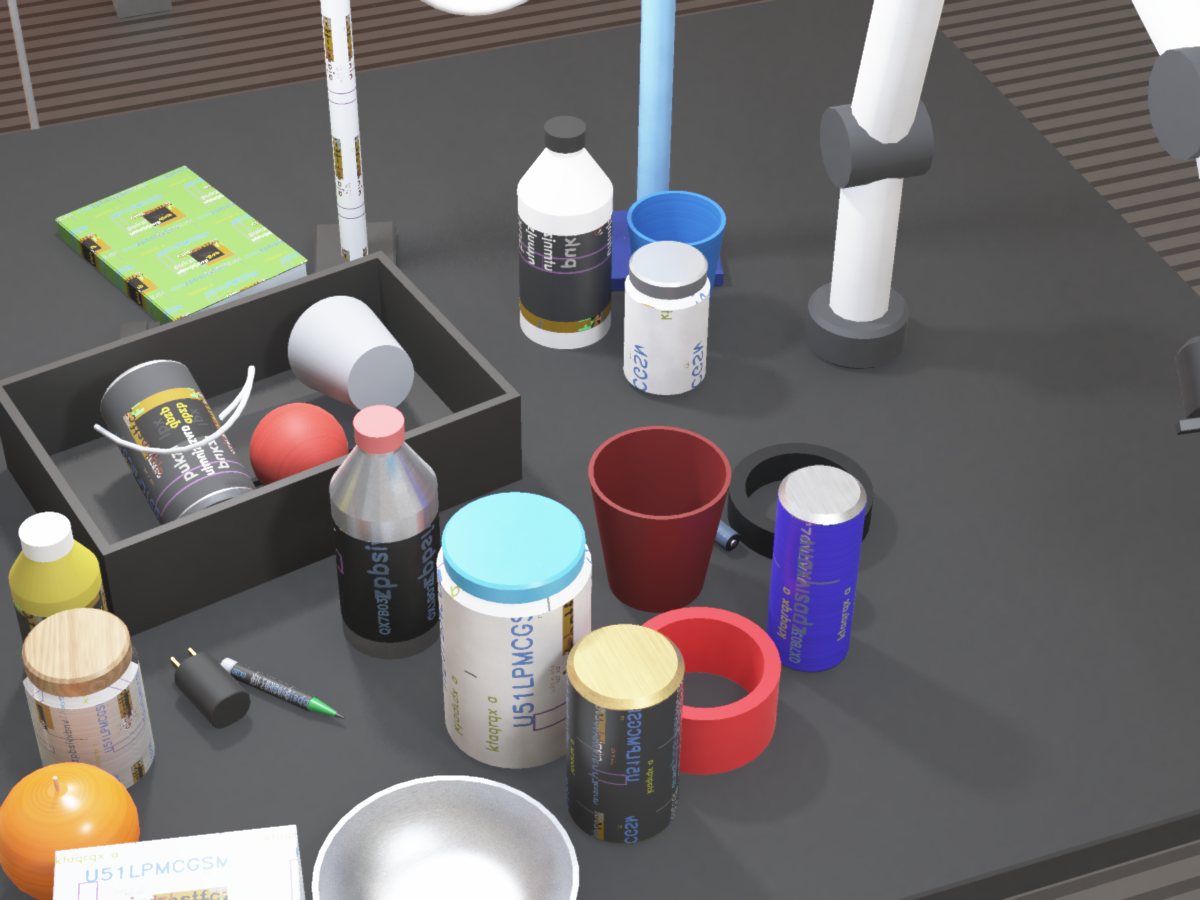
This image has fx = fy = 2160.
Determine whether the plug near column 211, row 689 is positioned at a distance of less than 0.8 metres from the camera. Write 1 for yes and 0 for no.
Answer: 0
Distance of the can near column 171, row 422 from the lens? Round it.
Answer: The depth is 1.4 metres.
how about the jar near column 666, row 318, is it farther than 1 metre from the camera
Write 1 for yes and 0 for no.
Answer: 1
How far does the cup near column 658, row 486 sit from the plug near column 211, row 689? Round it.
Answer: Just about 0.3 metres.
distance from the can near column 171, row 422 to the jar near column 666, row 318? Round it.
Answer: Roughly 0.4 metres in a straight line.
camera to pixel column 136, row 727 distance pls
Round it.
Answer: It's roughly 1.3 metres from the lens.
